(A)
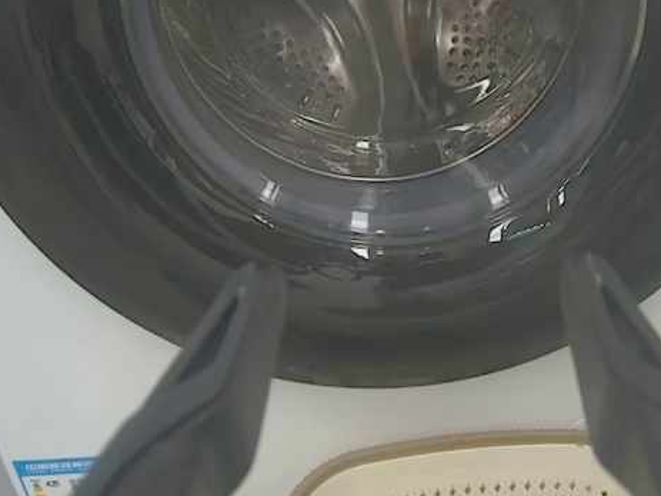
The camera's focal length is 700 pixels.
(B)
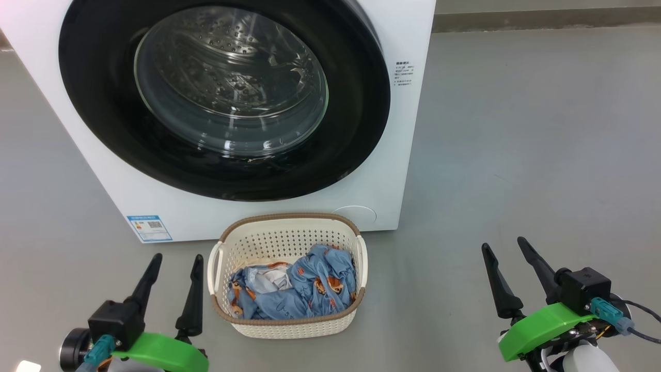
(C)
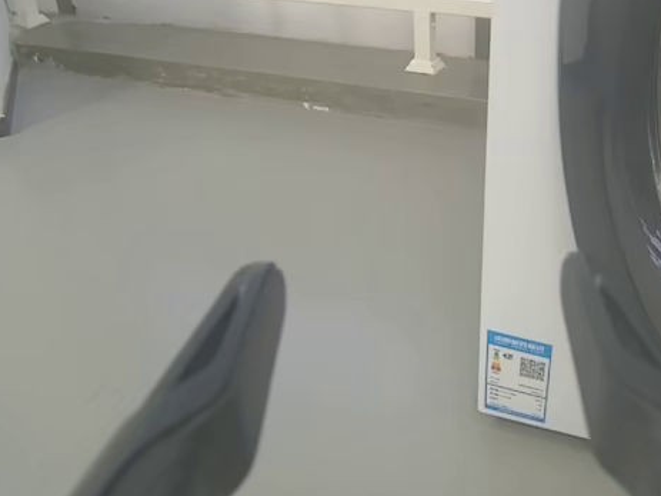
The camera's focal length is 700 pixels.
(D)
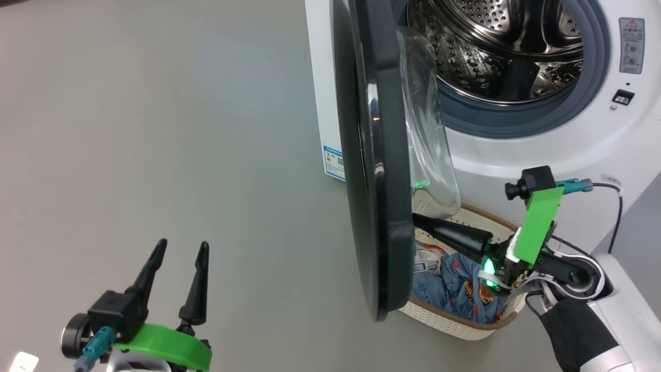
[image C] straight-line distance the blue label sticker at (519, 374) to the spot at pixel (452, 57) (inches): 34.3
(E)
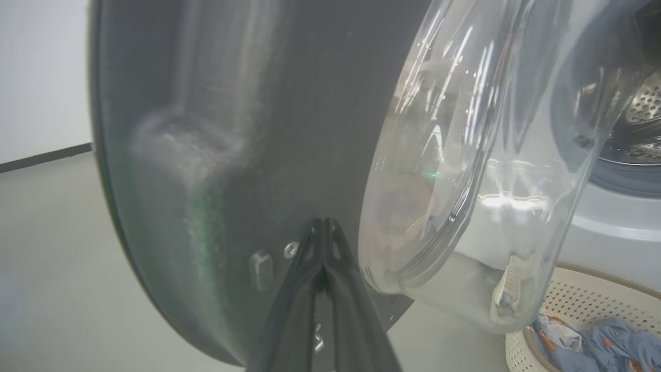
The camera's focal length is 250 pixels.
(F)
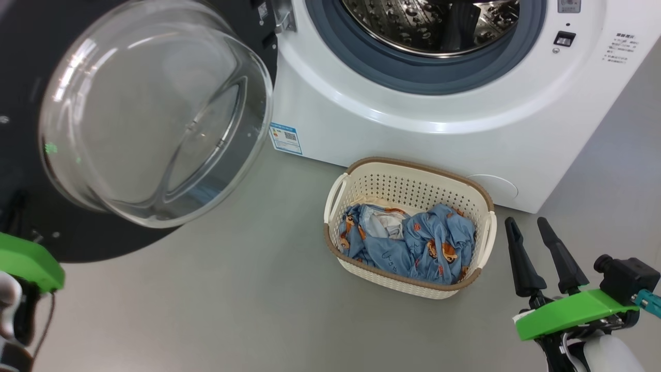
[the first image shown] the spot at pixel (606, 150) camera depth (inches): 16.3
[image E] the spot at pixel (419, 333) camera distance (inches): 20.1
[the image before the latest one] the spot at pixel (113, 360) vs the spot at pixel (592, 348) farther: spot at pixel (113, 360)
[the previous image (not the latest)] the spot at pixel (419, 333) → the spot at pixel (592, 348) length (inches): 11.4
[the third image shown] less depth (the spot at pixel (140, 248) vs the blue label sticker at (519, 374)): blue label sticker at (519, 374)
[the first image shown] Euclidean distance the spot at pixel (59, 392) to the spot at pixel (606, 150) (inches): 15.6
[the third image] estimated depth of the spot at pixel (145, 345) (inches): 35.8
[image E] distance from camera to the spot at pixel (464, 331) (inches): 19.9
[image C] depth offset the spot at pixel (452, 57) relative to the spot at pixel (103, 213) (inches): 8.0
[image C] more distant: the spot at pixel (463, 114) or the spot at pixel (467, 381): spot at pixel (463, 114)
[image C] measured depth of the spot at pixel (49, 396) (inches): 33.6
